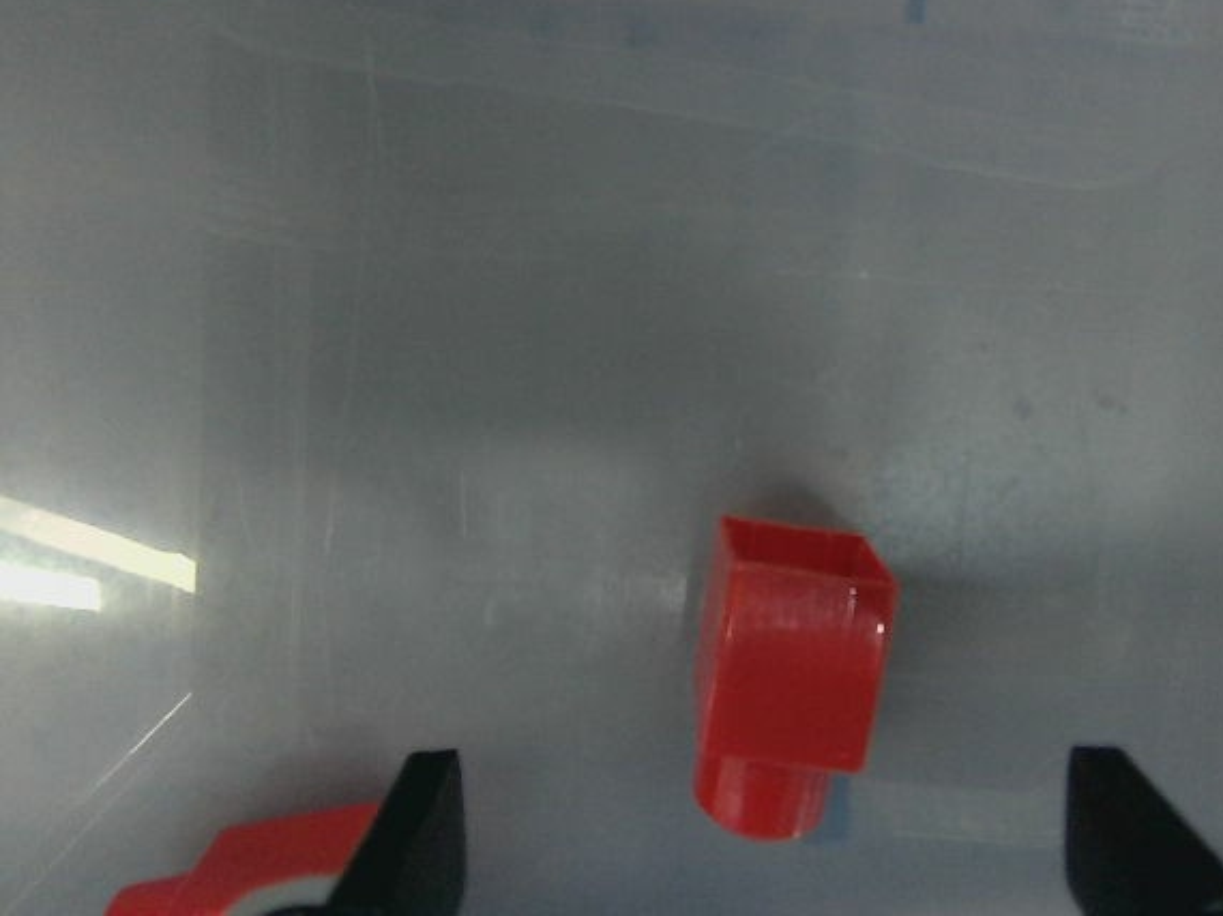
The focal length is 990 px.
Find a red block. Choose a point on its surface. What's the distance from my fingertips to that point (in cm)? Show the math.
Where the fingertips would meet: at (768, 761), depth ≈ 16.0 cm
Red block: at (799, 595), depth ≈ 17.9 cm
Forward = object depth - fingertip depth = 17.9 - 16.0 = 1.9 cm
Right of the fingertips ≈ 0.7 cm
Down from the fingertips ≈ -2.3 cm
Total distance = sqrt(forward^2 + right^2 + down^2) = sqrt(1.9^2 + 0.7^2 + (-2.3)^2) = 3.1 cm
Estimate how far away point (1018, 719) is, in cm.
22.5
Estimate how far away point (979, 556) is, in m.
0.22
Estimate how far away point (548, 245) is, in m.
0.20
